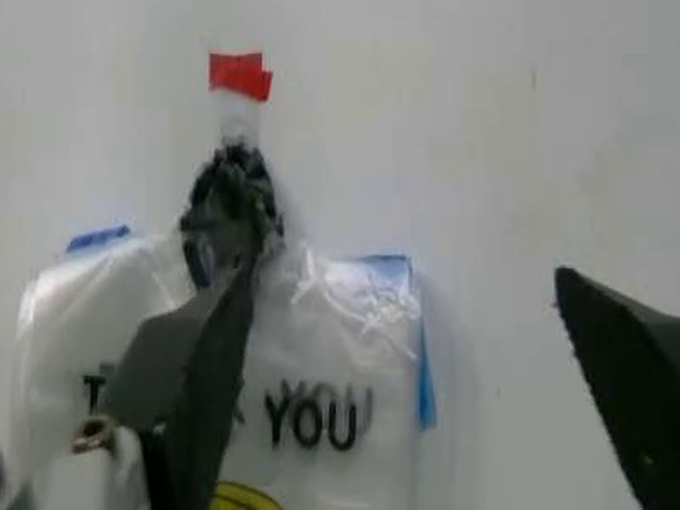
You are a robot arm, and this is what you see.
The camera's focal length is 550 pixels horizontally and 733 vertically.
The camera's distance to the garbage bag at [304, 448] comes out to 45 cm.
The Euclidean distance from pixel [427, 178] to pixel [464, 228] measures 5 cm.
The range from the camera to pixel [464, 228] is 47 cm.
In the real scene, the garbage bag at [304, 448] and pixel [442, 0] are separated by 31 cm, point to point.
